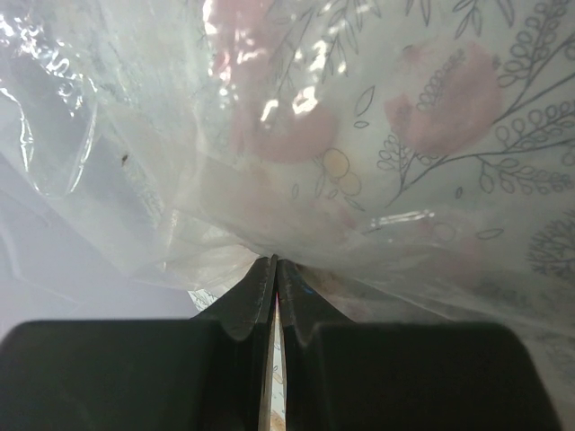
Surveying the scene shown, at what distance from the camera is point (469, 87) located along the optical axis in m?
0.072

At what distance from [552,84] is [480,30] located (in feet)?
0.054

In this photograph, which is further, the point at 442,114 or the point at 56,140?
the point at 56,140

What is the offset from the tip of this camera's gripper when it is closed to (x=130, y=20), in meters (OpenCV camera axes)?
(-0.068, -0.110, 0.011)

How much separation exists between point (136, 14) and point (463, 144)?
0.493 ft

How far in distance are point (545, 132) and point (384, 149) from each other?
3.5 cm

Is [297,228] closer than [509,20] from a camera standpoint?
No

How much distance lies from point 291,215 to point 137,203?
142 mm

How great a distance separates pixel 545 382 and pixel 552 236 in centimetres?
4.2

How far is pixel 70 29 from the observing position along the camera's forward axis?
0.208 meters

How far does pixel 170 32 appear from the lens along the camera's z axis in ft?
0.467

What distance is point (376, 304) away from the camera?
0.122 m

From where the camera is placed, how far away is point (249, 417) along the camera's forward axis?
62mm

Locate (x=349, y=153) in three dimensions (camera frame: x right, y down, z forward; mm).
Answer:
(20, -19, 101)

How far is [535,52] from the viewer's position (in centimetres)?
6.2

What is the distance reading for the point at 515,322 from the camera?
8.7 cm

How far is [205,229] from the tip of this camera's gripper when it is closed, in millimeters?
53

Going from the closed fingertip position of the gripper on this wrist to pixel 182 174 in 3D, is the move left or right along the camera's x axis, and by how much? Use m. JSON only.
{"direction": "left", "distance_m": 0.049}

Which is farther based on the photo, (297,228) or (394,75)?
(297,228)

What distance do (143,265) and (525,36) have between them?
0.255 meters

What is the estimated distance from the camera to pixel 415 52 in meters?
0.077

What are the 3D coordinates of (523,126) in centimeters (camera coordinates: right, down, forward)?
(4.8, -1.8, 6.9)

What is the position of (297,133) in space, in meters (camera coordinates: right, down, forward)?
(0.006, -0.027, 0.112)

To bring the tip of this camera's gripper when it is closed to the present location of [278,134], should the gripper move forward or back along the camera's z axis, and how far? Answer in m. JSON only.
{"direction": "back", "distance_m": 0.030}

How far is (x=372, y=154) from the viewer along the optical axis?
96mm

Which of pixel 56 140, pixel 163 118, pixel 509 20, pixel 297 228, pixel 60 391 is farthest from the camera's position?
pixel 56 140

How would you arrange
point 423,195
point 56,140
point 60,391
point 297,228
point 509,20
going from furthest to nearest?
point 56,140, point 297,228, point 423,195, point 509,20, point 60,391
